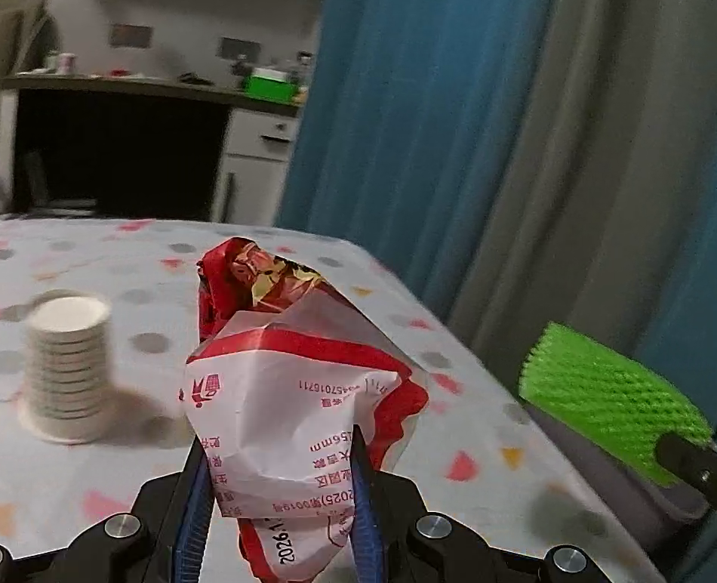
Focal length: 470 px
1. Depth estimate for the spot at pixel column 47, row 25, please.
126.9 cm.
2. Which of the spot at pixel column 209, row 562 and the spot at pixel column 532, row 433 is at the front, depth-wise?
The spot at pixel column 209, row 562.
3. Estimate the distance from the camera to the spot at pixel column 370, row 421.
11.7 cm.
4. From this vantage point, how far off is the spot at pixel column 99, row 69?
147.0 cm.
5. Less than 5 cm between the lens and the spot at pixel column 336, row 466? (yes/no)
No.
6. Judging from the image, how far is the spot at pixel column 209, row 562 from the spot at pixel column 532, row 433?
31.5 cm.
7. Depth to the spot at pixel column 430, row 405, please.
39.1 cm.
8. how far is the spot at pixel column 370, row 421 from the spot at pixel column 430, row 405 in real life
28.8 cm.
